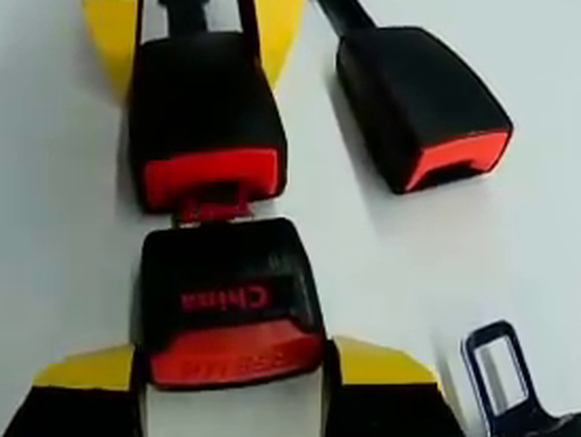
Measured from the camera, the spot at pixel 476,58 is twenty-two centimetres away.
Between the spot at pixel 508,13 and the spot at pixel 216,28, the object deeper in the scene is the spot at pixel 508,13.
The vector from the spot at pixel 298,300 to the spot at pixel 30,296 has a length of nine centimetres.
